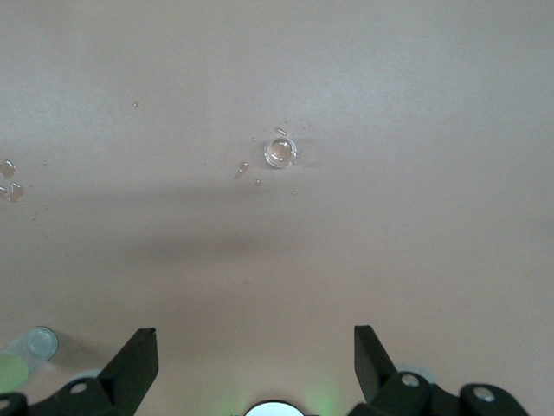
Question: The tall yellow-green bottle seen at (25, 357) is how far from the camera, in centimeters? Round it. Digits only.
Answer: 61

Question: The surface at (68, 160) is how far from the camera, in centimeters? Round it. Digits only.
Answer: 61

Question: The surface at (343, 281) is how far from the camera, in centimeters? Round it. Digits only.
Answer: 64

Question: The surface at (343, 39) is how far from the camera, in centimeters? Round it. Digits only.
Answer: 55

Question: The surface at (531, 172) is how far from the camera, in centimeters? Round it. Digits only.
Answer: 59

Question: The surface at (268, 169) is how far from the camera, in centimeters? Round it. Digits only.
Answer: 60

